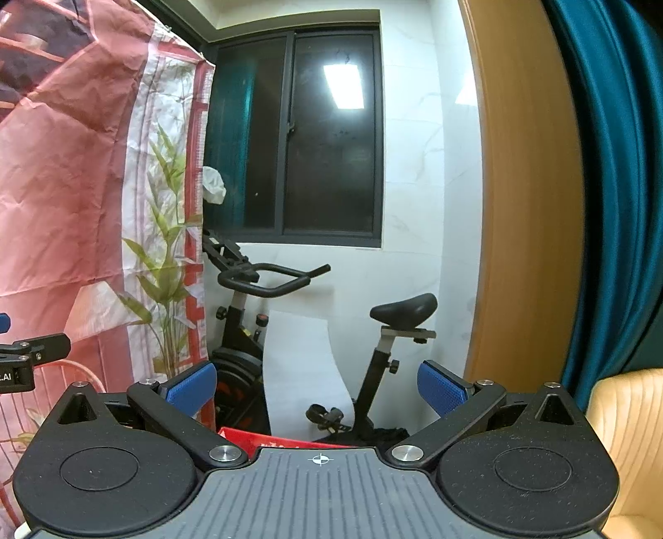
**Tell me how far into the scene point (407, 320) sits, measured from the camera. [centimeters] Digits only.**
98.4

**Judging by depth only, is point (286, 205) nearer to the viewer than point (165, 285)? Reply YES or NO.**
NO

**what's the real distance point (367, 215) to point (165, 285)
[centimeters] Digits only.**
96.2

**Now determine: point (367, 215) or point (478, 74), which is farther from the camera?**
point (367, 215)

**Need the camera-distance difference: point (208, 222) minus point (104, 329). [centimeters] Digits only.**
99.6

